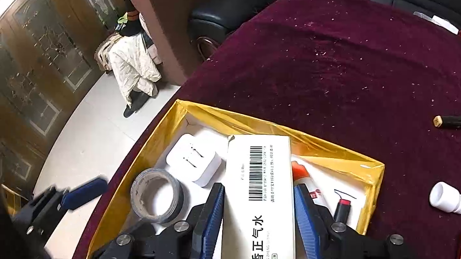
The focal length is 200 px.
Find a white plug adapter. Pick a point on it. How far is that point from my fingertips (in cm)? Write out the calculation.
Where the fingertips would meet: at (259, 191), depth ≈ 12.9 cm
White plug adapter: at (194, 159), depth ≈ 19.0 cm
Ahead = object depth - fingertip depth = 19.0 - 12.9 = 6.1 cm
Right of the fingertips ≈ -6.3 cm
Down from the fingertips ≈ -1.4 cm
Total distance = √(ahead² + right² + down²) = √(6.1² + (-6.3)² + (-1.4)²) = 8.9 cm
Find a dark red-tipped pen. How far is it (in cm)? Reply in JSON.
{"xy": [341, 210], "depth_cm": 15.2}
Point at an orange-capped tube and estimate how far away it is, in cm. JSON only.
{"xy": [303, 175], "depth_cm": 17.2}
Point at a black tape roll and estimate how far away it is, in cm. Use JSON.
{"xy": [157, 197], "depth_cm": 19.7}
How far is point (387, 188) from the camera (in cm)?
16.5
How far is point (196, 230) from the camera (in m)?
0.07
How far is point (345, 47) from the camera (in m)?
0.28
